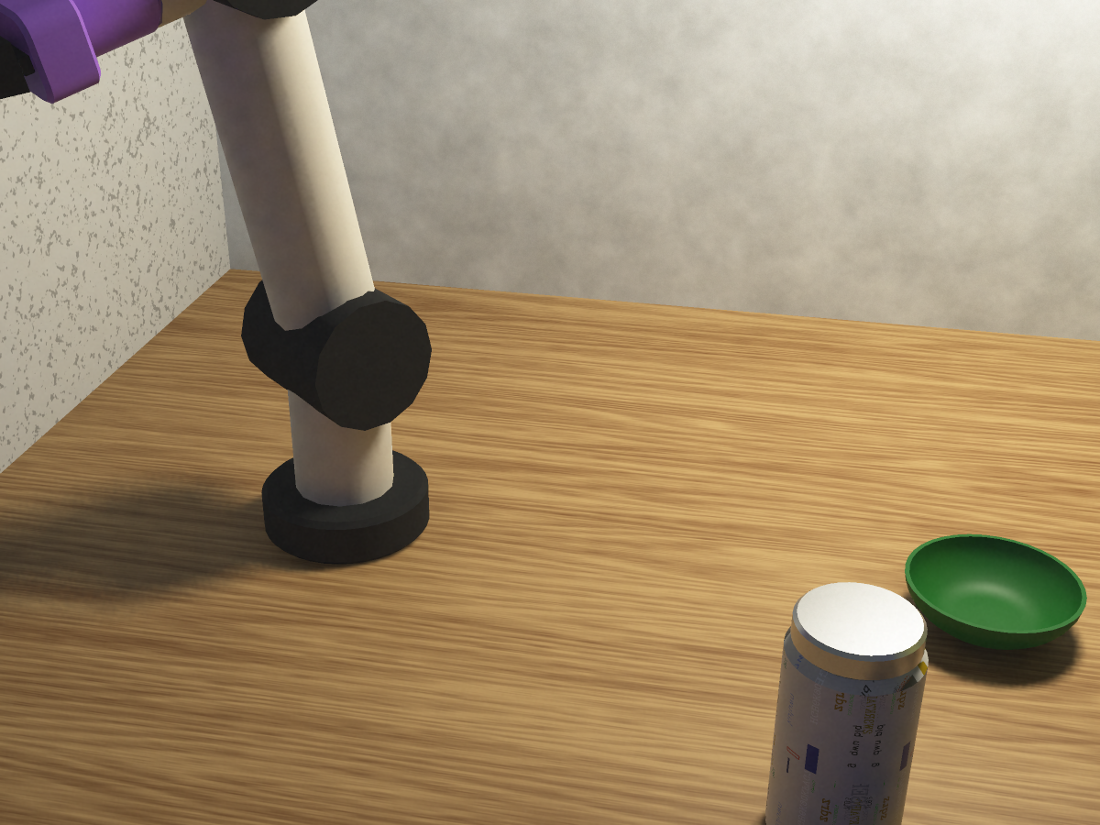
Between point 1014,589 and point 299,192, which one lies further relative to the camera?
point 1014,589

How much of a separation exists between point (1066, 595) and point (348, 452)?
49.3 cm

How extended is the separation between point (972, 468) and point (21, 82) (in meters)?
0.760

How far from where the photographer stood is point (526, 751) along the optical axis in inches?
31.24

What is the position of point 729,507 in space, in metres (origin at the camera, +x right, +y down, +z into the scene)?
(0.137, 0.072, 1.040)

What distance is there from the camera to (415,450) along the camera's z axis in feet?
3.660

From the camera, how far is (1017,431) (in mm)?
1155

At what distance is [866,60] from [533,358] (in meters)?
0.409

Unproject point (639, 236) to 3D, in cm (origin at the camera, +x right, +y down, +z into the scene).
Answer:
(9.0, -17.7, 136.7)

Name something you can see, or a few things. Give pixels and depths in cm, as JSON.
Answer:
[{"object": "bowl", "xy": [994, 590], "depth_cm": 93.5}]

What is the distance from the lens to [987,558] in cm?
94.5

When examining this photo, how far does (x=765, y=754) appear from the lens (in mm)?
793

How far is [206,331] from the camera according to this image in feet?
4.349

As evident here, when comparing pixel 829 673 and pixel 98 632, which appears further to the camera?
pixel 98 632

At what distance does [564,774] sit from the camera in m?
0.777

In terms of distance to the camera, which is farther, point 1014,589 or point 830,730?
point 1014,589

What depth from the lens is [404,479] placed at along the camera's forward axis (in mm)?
1003

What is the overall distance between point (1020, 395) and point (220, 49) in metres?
0.767
